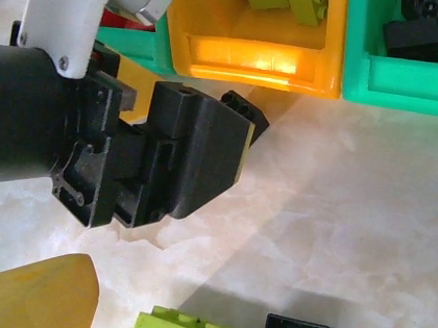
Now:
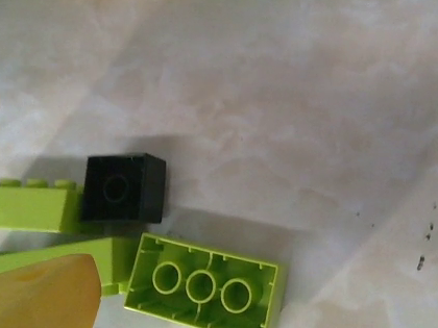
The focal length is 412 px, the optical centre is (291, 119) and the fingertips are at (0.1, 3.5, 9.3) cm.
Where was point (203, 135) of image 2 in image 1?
[373, 308]
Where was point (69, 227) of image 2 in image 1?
out of view
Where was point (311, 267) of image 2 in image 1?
out of view
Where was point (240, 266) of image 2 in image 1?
out of view
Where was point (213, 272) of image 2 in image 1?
out of view
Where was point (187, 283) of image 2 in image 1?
out of view
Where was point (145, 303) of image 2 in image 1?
out of view
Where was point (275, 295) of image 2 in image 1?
out of view
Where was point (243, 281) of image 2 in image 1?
out of view
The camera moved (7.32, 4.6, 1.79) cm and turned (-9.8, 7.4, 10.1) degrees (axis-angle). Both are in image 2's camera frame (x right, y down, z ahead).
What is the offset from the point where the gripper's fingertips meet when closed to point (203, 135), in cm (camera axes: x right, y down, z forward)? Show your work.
In image 1: (373, 308)
Lens distortion: small
Without the rotation = (373, 308) rotated by (9.8, -7.4, -10.1) degrees = (339, 214)
Shift in x = 339 − 203 = 136 px
Pixels from centre = 339 − 291 = 48 px
Depth = (focal length × move right − pixels from centre × move ahead) / shift = (412 × 7.32 − 48 × 1.79) / 136 = (3015.84 − 85.92) / 136 = 2929.92 / 136 = 21.5 cm
Right of the camera = (x − centre x) × depth / focal length = (203 − 291) × 21.5 / 412 = -4.6 cm
Down from the camera = (y − centre y) × depth / focal length = (135 − 119) × 21.5 / 412 = 0.8 cm
Offset = (right, down, depth) − fingertips = (-4.6, 0.8, 21.5) − (0.1, 3.5, 9.3) = (-4.7, -2.7, 12.2) cm
Would closing now pinch that exact spot? no
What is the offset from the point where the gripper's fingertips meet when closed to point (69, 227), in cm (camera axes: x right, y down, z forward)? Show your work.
In image 1: out of view, so can't triangulate
Depth by eye ≈ 18.4 cm
Right of the camera = (x − centre x) × depth / focal length = (69 − 291) × 18.4 / 412 = -9.9 cm
Down from the camera = (y − centre y) × depth / focal length = (227 − 119) × 18.4 / 412 = 4.8 cm
Offset = (right, down, depth) − fingertips = (-9.9, 4.8, 18.4) − (0.1, 3.5, 9.3) = (-10.0, 1.3, 9.1) cm
Would closing now pinch that exact spot? no
